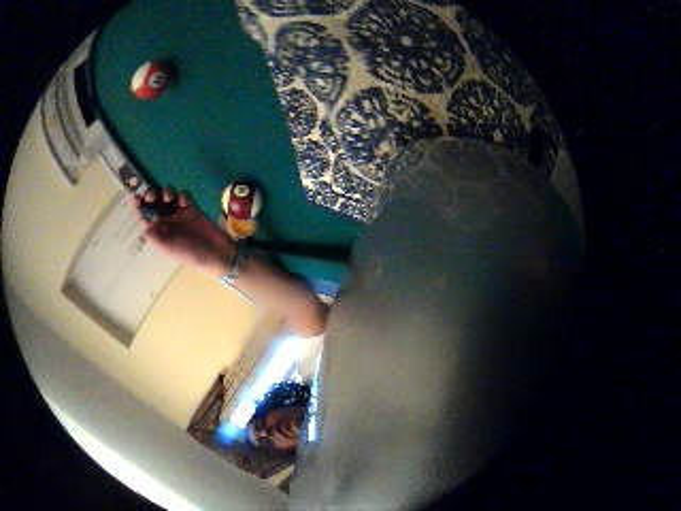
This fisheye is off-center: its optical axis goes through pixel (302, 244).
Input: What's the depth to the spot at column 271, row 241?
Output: 35 cm
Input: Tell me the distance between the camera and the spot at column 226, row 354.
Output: 213 cm
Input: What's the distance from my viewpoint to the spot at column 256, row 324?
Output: 246 cm
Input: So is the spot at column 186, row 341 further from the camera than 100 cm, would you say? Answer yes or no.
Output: yes
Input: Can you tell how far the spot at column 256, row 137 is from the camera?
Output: 16 cm
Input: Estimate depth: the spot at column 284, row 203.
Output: 23 cm
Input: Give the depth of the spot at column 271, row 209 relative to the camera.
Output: 26 cm
